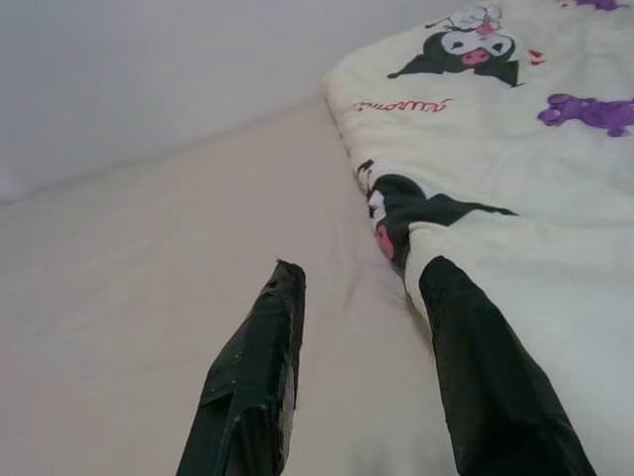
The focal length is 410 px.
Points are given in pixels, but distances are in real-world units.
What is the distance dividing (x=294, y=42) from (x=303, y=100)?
0.117 metres

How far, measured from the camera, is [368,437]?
327mm

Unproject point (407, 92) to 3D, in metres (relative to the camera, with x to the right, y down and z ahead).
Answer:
(0.137, -0.225, 0.630)

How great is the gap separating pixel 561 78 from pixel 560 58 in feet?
0.263

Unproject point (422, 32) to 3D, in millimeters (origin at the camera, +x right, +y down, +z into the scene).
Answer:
(188, -374, 735)

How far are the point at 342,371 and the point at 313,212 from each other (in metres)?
0.249

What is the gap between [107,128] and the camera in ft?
2.802

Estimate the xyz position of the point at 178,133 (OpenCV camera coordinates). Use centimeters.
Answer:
(-30.6, -22.6, 87.8)

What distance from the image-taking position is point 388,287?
0.429 m

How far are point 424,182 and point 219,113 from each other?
56.7cm

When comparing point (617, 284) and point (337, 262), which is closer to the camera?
point (617, 284)

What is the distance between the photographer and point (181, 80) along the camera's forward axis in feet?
2.695

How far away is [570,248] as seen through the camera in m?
0.331

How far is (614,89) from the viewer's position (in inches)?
19.11

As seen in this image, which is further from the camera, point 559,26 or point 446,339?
point 559,26

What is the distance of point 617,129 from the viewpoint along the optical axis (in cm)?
42.5

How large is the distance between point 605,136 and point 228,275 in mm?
457

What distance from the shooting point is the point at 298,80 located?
2.809ft

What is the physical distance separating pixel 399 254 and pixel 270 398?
359 mm

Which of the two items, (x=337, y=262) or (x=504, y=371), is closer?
(x=504, y=371)

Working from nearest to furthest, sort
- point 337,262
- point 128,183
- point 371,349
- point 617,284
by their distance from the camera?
point 617,284 → point 371,349 → point 337,262 → point 128,183

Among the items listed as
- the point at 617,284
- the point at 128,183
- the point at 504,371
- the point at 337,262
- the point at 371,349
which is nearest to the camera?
the point at 504,371

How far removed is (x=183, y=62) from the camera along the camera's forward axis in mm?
806
